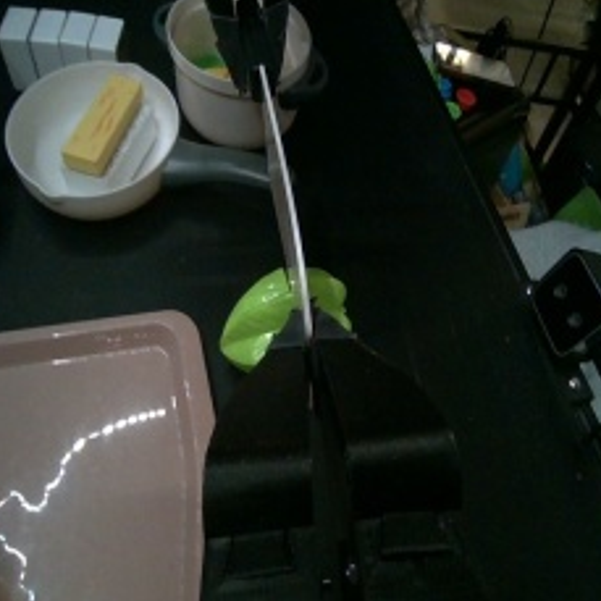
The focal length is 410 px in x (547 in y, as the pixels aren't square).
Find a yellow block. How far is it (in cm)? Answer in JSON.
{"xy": [103, 124], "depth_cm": 28.7}
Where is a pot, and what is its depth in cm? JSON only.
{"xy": [229, 98], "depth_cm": 30.5}
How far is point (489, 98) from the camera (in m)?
0.881
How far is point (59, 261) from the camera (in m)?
0.268
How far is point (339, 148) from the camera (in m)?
0.361
